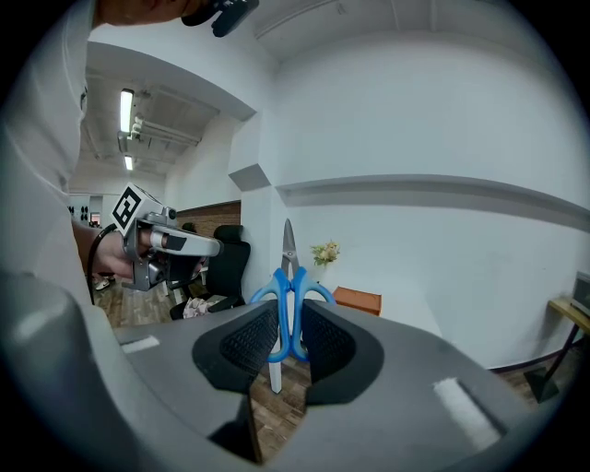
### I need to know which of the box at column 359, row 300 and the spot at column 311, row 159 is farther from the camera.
spot at column 311, row 159

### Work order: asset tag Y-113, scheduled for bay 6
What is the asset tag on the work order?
Y-113

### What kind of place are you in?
An indoor room with white walls, like an office

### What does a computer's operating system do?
It manages the computer's hardware and lets other programs run on it.

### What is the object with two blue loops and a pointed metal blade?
A pair of scissors

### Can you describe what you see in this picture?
A gripper holds blue-handled scissors upright in a white-walled room, with a hand holding another device on the left and yellow flowers and an orange-brown box in the background.

